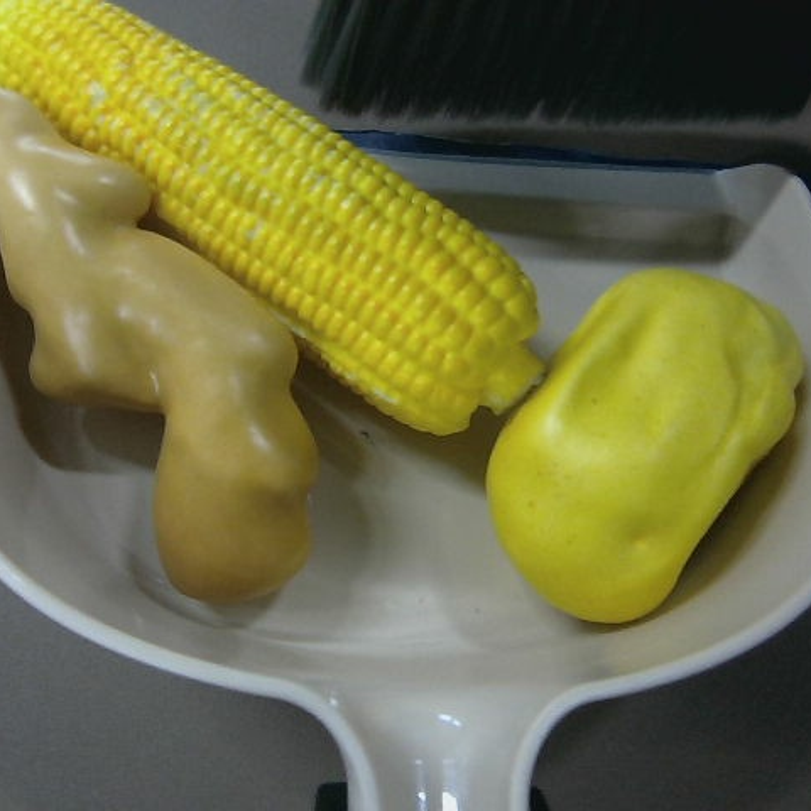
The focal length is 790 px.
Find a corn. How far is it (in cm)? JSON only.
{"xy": [411, 304], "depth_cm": 17.6}
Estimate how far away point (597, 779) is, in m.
0.202
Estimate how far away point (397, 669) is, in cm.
17.5
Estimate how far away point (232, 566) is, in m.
0.173
